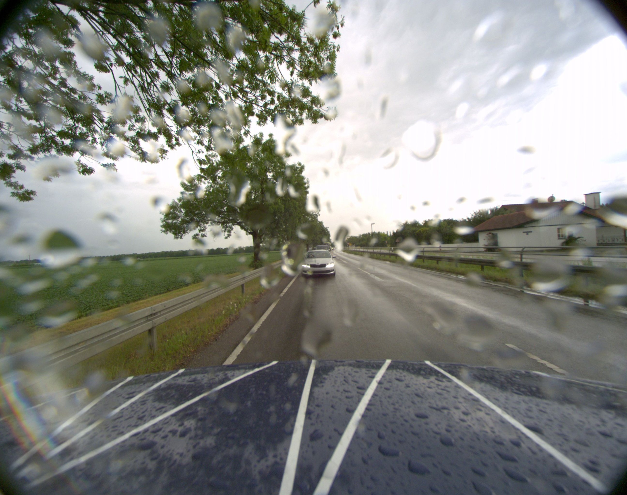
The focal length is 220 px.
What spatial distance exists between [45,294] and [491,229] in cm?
4383

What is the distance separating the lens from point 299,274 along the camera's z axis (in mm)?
13540

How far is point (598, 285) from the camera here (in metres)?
6.88

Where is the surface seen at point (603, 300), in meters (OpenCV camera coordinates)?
(7.16, 1.26, 5.46)

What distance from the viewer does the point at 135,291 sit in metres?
15.4

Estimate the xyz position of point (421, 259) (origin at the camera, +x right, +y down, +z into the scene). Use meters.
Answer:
(7.69, 0.67, 15.91)

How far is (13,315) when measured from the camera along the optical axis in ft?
33.5

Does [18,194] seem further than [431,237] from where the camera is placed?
No

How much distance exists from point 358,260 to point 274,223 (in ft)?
32.9

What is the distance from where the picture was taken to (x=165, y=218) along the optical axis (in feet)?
57.7

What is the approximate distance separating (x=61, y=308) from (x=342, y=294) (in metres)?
14.2

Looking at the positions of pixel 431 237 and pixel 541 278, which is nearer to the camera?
pixel 541 278

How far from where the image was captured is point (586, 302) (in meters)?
5.64

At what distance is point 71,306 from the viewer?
1143cm

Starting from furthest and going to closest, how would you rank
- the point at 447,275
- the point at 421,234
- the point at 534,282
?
the point at 421,234 → the point at 447,275 → the point at 534,282

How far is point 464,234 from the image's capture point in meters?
34.6

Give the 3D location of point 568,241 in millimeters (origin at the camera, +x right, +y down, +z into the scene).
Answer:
(26194, -839, 22768)

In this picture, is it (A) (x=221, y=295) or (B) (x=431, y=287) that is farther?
(B) (x=431, y=287)

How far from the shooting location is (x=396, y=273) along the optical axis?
12.6 metres

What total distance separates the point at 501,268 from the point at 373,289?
547 cm

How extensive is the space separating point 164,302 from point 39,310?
5.75 meters

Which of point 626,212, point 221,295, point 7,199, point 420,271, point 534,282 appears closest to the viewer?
point 221,295

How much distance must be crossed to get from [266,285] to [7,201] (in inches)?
318
